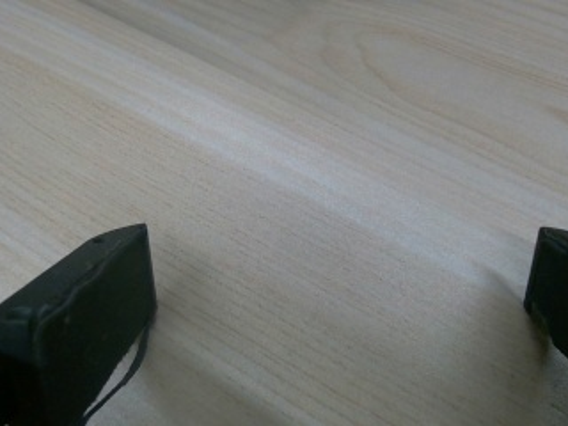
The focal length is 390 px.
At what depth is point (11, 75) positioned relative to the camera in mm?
141

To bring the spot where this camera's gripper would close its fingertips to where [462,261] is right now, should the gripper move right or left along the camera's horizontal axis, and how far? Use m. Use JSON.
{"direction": "right", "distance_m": 0.033}

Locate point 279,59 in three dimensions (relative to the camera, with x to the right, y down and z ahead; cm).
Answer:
(-0.1, -5.5, 13.9)

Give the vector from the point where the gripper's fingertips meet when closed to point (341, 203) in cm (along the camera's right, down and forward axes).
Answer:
(0.2, -0.9, 0.0)

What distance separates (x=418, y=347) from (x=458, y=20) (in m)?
0.124

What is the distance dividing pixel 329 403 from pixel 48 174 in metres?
0.105

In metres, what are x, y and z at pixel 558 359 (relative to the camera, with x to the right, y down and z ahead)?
(0.067, 0.036, 0.090)

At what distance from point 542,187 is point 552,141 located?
0.062 feet

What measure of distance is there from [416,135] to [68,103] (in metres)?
0.117

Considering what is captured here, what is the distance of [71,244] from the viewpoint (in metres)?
0.111

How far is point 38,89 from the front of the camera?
137 millimetres

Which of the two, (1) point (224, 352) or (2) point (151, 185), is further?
(2) point (151, 185)

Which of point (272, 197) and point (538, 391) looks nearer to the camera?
point (538, 391)

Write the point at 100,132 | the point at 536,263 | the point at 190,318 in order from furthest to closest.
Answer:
the point at 100,132 → the point at 190,318 → the point at 536,263

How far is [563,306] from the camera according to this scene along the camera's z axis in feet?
0.237

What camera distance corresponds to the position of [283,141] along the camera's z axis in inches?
4.83

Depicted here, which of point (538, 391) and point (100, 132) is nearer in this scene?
point (538, 391)

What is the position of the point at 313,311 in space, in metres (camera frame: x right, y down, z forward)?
(0.008, 0.025, 0.098)

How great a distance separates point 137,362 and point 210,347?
1.8cm

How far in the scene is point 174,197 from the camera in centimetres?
11.5

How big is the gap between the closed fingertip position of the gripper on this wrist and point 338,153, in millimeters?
26

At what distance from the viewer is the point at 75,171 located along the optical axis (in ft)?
0.398

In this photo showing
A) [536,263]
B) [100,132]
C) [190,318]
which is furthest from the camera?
[100,132]

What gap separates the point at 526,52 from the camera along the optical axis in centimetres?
13.6

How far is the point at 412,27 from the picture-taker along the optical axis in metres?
0.144

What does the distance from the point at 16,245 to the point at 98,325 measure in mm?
62

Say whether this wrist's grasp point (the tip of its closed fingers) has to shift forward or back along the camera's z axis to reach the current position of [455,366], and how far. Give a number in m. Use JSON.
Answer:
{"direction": "back", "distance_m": 0.021}
